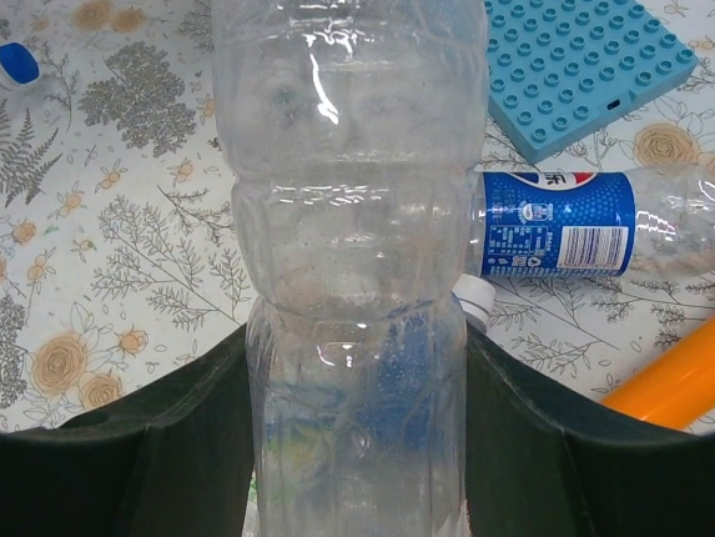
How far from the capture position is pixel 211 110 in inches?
15.39

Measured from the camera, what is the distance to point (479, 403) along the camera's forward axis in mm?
107

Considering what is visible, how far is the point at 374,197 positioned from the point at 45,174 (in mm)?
405

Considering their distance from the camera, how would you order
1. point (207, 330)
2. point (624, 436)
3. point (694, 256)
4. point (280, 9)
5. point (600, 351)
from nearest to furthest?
point (624, 436) → point (280, 9) → point (694, 256) → point (600, 351) → point (207, 330)

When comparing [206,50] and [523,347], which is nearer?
[523,347]

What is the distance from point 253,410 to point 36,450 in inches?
3.06

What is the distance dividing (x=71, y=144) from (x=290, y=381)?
397 mm

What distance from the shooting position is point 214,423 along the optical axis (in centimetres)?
9.2

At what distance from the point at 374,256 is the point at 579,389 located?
9.20 inches

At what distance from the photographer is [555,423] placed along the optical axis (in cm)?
7.3

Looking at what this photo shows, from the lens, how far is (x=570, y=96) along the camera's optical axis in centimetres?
32.0

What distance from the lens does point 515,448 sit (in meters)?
0.082

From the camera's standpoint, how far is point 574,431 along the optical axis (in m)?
0.066

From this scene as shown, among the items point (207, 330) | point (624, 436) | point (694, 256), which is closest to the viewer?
point (624, 436)

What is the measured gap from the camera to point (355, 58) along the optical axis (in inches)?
3.45

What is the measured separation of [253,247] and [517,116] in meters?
0.276

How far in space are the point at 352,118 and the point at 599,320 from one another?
253 mm

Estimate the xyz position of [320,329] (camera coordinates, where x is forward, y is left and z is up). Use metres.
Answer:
(0.096, 0.007, -0.012)

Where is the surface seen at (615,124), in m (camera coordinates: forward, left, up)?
(0.330, -0.177, 0.099)

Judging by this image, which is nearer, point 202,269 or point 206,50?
point 202,269

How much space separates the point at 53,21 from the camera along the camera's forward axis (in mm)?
460

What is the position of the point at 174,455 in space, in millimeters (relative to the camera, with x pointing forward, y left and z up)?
(73, 27, -28)

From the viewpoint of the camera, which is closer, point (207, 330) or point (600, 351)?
point (600, 351)
